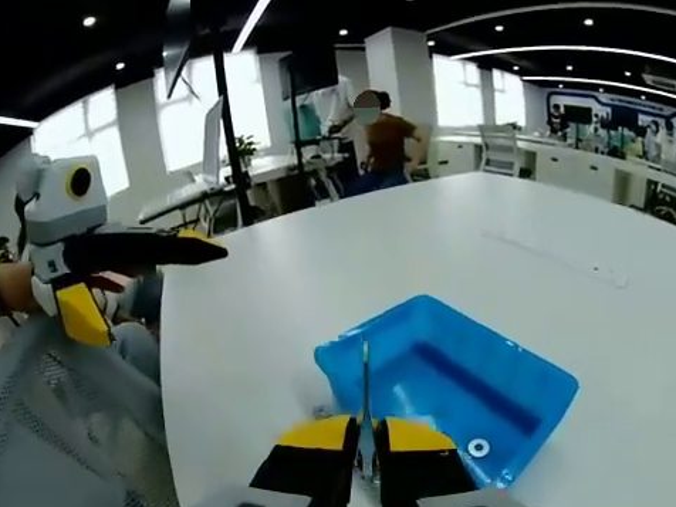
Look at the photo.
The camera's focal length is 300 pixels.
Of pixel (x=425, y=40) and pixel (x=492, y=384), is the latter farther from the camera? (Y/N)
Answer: N
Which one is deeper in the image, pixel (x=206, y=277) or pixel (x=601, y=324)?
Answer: Looks like pixel (x=206, y=277).
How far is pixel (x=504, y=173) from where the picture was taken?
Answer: Maybe 240.5 cm.
